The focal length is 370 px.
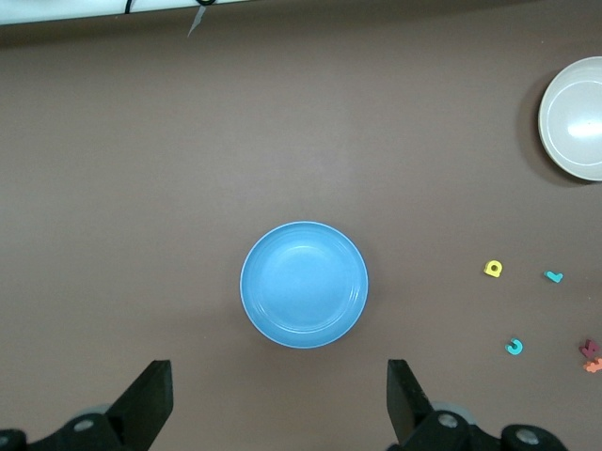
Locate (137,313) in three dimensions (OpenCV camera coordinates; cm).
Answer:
(-26.4, 13.3, 57.7)

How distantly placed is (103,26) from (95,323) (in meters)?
0.47

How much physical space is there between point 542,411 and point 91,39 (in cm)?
94.8

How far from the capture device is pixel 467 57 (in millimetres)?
588

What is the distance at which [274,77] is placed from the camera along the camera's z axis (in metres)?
0.58

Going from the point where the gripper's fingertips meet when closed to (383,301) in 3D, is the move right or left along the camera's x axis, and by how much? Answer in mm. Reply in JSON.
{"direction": "right", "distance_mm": 139}

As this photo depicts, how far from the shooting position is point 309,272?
0.58 meters

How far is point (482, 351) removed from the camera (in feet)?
1.96

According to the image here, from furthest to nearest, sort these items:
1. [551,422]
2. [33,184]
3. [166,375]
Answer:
[551,422] → [33,184] → [166,375]

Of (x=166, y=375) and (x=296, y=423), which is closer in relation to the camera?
(x=166, y=375)

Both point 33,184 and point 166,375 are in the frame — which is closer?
point 166,375

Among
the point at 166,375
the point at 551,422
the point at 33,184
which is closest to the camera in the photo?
the point at 166,375

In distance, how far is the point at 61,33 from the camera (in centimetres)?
56.5

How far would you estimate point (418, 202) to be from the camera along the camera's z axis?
23.20 inches

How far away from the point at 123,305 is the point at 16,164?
0.28 meters

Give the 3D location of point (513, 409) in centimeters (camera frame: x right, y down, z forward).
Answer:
(34.9, 30.0, 60.2)

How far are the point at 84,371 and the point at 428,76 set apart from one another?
0.73 m

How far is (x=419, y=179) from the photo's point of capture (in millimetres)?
589

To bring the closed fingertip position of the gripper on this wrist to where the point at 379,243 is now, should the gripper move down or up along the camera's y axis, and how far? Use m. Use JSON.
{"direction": "up", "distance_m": 0.039}

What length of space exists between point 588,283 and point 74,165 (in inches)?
33.77

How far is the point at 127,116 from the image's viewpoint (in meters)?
0.57

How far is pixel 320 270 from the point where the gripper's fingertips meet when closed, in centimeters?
41.7

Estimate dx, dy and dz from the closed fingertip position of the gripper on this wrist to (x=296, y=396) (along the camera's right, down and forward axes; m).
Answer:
(-0.001, 0.208, 0.424)

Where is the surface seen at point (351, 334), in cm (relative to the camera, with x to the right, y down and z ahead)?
(7.7, 17.1, 58.9)

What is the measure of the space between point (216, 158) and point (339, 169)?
195 millimetres

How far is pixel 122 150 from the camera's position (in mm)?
571

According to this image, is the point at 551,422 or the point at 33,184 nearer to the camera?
the point at 33,184
